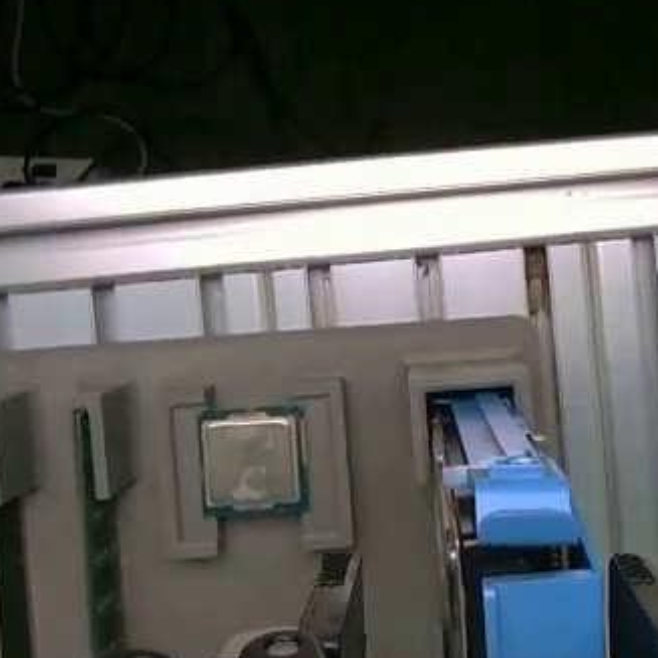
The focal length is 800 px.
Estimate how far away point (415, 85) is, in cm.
111.3
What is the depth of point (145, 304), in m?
0.292
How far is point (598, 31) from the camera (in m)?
1.114
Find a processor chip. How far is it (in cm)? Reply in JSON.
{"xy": [252, 449], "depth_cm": 27.1}
